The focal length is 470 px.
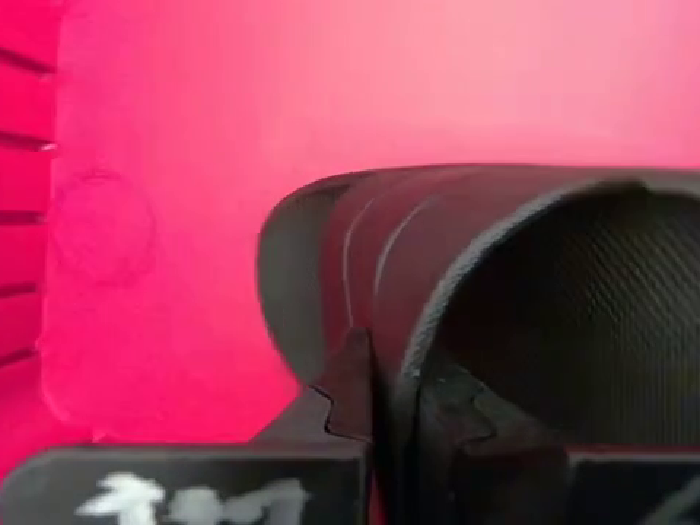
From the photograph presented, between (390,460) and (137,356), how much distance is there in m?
0.168

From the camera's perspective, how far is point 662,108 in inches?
7.28

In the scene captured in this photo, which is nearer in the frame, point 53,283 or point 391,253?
point 391,253

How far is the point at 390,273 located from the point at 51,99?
0.625ft

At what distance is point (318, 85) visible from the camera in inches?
7.69

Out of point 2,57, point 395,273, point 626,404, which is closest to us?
point 395,273

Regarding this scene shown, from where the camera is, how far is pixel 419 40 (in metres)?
0.191

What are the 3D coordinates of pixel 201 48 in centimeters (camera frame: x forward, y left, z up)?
(19.6, 6.3, 9.0)

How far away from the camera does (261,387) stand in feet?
0.684

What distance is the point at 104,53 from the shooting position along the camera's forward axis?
0.651ft

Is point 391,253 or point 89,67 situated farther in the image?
point 89,67

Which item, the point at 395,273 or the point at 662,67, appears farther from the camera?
the point at 662,67

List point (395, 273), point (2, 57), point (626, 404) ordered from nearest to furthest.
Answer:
point (395, 273) < point (626, 404) < point (2, 57)

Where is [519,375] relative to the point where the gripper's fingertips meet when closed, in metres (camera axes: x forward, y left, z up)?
(0.036, -0.046, -0.016)

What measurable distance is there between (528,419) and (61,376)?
22.3cm

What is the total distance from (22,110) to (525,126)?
0.206 m

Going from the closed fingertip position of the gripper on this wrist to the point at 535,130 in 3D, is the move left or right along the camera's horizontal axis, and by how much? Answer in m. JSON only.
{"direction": "right", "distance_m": 0.068}

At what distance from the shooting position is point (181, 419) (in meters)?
0.213

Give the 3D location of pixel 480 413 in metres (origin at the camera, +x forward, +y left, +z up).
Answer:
(0.064, -0.018, -0.021)

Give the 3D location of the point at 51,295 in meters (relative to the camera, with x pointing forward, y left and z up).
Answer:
(0.212, 0.139, -0.015)

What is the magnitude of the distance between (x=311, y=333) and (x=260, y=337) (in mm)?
31

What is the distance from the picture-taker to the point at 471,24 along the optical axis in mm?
188

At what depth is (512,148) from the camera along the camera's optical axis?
19.1 cm

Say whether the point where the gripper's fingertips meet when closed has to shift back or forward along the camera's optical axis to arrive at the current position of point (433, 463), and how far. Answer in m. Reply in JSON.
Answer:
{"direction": "back", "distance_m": 0.042}

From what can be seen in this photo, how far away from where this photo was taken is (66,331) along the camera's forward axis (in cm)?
21.3

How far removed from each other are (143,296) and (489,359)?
0.150m

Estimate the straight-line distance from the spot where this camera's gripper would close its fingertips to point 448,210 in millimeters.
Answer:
36
